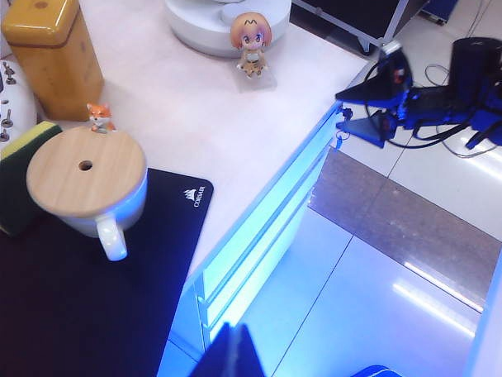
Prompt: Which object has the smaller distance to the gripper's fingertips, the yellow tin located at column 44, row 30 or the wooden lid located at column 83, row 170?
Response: wooden lid

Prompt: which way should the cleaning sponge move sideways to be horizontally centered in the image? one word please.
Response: right

